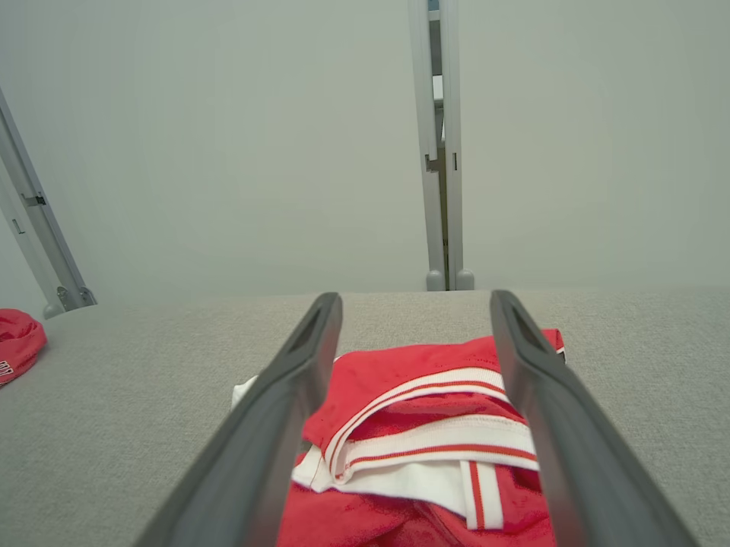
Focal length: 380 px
Comparing the surface at (175, 339) and the surface at (499, 210), the smaller distance from the camera belongs to the surface at (175, 339).
The camera depth at the surface at (115, 251) is 1026 mm.
The depth of the surface at (544, 224) is 749 mm.
How much farther the surface at (118, 58) is than the surface at (66, 379) from the camera: 409 mm.
In this image, the depth of the surface at (263, 283) is roughly 969 mm.
The actual distance between the surface at (118, 58) and the surface at (115, 251) is close to 465 mm.
